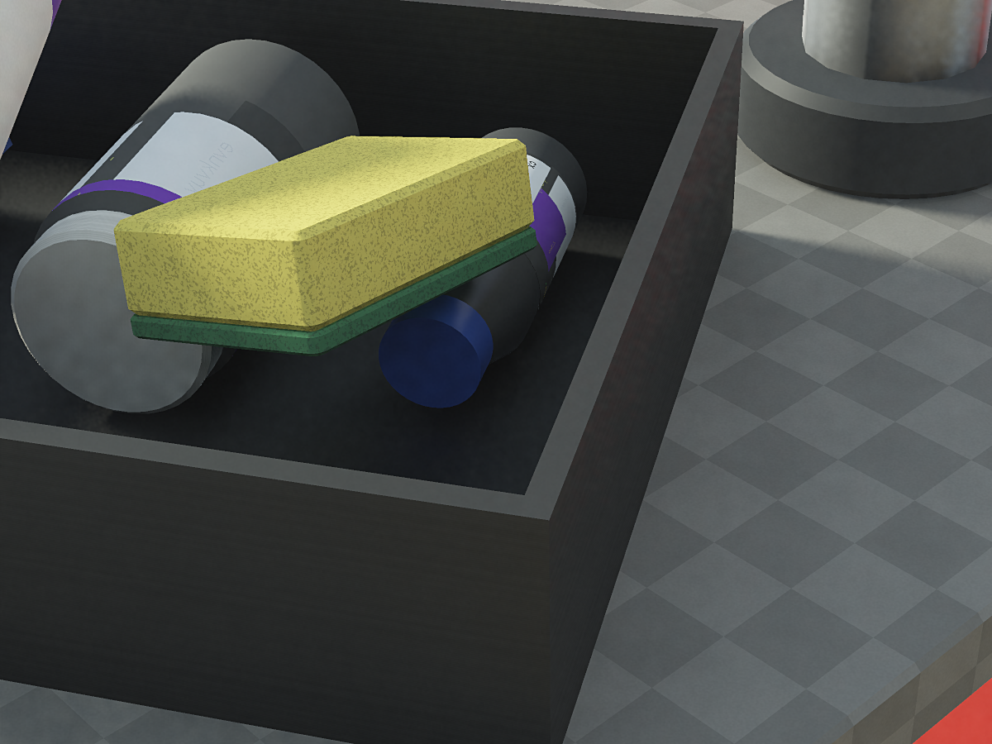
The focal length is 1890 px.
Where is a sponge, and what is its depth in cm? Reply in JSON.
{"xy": [326, 242], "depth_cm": 44.9}
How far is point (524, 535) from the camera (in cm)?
39.1
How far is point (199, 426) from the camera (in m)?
0.54
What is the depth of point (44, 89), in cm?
67.0
